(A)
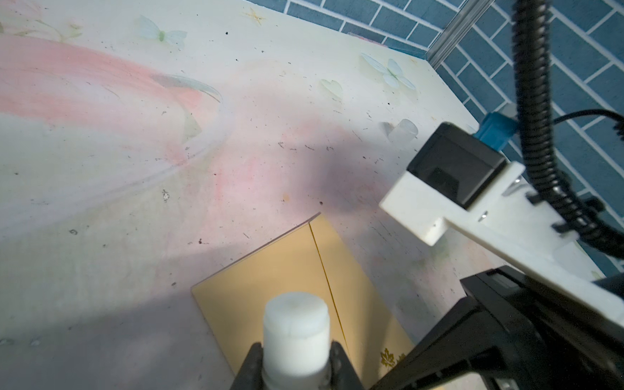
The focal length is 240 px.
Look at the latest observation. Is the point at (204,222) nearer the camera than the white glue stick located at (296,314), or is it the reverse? the white glue stick located at (296,314)
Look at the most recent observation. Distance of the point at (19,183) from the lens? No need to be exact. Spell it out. four inches
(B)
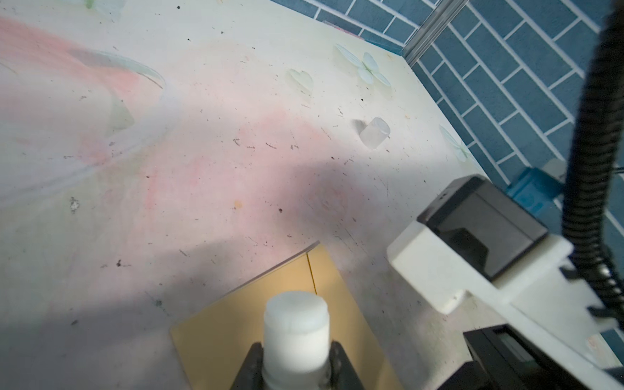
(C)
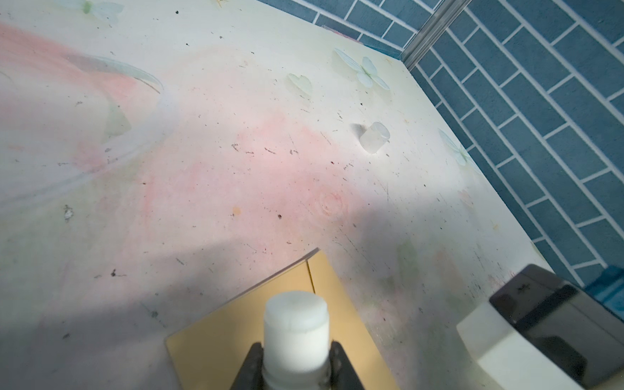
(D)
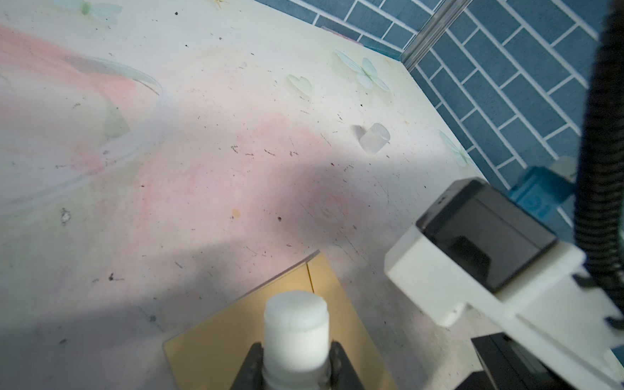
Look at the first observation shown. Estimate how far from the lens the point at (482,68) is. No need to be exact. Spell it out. twenty-three inches
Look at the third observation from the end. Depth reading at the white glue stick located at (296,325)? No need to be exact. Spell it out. three inches
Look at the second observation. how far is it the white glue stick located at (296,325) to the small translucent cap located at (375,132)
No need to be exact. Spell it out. ten inches
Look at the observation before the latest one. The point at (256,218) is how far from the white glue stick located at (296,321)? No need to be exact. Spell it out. four inches
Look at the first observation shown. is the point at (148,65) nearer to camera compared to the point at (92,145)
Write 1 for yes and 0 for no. 0
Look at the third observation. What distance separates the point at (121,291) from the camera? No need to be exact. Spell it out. four inches
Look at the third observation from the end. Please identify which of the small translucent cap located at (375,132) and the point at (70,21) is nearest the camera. the point at (70,21)
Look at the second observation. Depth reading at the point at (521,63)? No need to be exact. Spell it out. twenty inches
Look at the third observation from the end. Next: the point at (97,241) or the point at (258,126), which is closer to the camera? the point at (97,241)
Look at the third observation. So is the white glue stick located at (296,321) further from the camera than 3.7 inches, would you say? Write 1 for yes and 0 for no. 0
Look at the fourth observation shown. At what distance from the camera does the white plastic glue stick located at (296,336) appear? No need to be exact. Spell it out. three inches
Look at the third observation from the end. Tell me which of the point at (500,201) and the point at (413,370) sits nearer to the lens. the point at (500,201)
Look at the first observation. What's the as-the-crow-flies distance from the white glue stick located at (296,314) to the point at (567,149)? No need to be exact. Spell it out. twenty-six inches
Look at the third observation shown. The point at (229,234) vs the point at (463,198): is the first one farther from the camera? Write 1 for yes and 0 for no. 0
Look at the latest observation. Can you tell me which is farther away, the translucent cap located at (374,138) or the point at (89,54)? the translucent cap located at (374,138)
